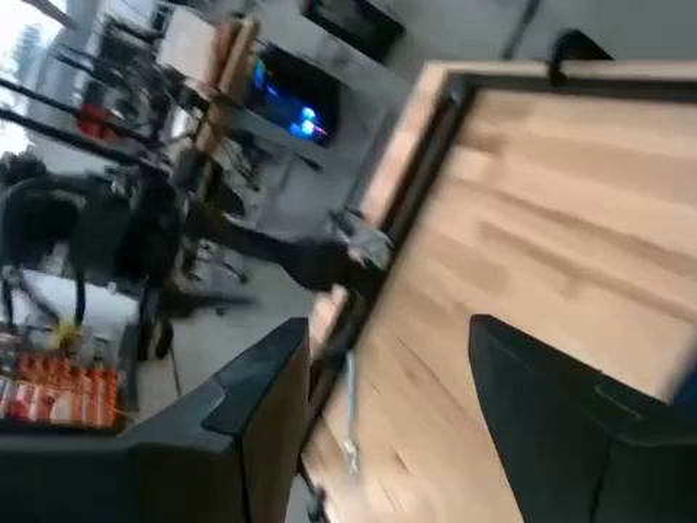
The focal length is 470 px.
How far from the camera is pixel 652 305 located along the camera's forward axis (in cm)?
45.4

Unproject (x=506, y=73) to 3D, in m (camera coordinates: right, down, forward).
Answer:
(0.241, -0.288, 0.716)

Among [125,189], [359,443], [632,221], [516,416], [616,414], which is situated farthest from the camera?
[359,443]

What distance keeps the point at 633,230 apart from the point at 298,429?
51.1 cm

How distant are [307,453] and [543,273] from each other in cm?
54.9

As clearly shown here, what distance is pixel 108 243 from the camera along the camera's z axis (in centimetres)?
33.8

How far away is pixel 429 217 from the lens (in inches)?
30.68

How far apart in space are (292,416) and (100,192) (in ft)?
1.052

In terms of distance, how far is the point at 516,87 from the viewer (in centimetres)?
70.0

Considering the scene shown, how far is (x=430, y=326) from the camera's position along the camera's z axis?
27.48 inches

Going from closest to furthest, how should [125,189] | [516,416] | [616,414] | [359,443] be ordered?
[616,414], [516,416], [125,189], [359,443]

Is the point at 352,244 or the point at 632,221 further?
the point at 352,244

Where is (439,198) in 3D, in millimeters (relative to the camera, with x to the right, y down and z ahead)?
(149, -104, 772)

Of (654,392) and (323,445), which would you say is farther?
(323,445)

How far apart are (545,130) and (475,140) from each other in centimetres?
12.9

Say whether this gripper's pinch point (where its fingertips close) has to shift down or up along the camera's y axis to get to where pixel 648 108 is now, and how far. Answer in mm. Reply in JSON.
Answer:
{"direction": "up", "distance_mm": 189}

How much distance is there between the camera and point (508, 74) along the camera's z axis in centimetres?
70.7

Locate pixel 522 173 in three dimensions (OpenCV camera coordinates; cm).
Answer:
(23.8, -12.0, 64.2)

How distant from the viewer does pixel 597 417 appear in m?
0.062

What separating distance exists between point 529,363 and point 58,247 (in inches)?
14.15

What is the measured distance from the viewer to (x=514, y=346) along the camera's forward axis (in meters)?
0.088

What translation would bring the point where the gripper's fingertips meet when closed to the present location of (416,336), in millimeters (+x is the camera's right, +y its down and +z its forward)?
(93, 96, 609)

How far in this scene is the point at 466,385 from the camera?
60.9cm

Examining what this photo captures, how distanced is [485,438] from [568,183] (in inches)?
12.78

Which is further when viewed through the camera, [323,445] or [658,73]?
[323,445]

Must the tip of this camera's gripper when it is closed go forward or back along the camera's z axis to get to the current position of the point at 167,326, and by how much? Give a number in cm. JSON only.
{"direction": "forward", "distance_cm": 26.8}

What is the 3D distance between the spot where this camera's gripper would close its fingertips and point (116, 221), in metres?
0.293
